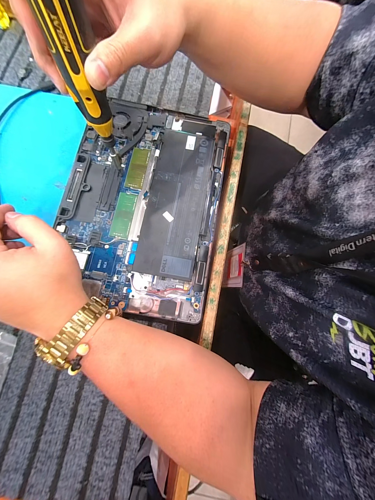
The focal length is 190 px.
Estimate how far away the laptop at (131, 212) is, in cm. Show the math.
Endpoints: (165, 109), (128, 313)
Real span ~ 31.8 cm
Span in pixels = sqrt((165 - 128)**2 + (313 - 109)**2) = 207 px
Depth = focal length * real span / span in pixels = 190 * 31.8 / 207 = 29.2 cm
